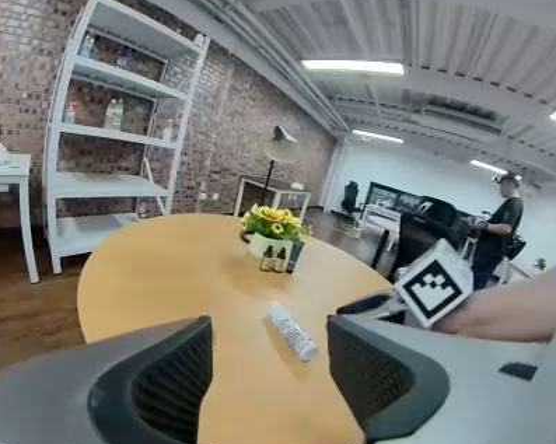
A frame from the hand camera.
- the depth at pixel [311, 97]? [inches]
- 150.8 inches
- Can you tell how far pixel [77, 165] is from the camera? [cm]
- 143.3 centimetres
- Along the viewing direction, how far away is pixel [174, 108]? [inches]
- 80.0 inches
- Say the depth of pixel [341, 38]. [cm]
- 223.7 centimetres
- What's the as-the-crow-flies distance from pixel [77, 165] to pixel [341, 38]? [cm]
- 345.0 centimetres
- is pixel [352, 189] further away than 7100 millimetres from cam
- no
